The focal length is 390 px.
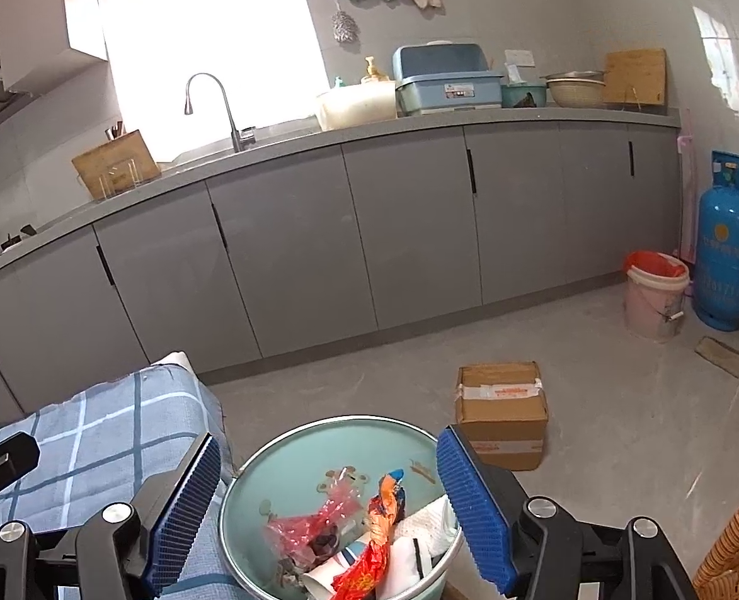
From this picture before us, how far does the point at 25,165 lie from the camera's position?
1302 mm

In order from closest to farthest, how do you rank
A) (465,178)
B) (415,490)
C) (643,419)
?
(415,490), (643,419), (465,178)

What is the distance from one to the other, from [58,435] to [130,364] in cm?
94.7

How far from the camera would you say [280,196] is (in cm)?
114.5

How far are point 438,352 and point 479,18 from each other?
1.622 m

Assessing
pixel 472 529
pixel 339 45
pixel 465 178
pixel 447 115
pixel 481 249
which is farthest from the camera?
pixel 339 45

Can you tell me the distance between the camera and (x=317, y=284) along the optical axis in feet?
4.200

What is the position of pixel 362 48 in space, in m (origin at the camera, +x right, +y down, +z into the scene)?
(0.003, -1.135, 1.492)

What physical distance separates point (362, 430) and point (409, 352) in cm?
99.3

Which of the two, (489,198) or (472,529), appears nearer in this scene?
(472,529)

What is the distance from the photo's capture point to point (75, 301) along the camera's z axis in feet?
3.648

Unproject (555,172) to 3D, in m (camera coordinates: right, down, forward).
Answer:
(0.698, -0.479, 1.277)

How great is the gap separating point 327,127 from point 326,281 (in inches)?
20.13

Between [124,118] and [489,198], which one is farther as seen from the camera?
[124,118]

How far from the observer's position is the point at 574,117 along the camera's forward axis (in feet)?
3.929

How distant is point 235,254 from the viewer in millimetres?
1186

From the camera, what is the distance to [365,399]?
46.79 inches

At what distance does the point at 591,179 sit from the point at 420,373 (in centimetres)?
101.9

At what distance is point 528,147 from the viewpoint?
1.222 meters

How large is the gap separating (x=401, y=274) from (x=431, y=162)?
38.9 cm

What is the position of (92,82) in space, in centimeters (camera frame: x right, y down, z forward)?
(-123.8, -107.5, 126.4)

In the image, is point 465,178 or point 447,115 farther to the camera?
point 465,178

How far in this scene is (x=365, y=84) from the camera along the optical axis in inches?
42.66
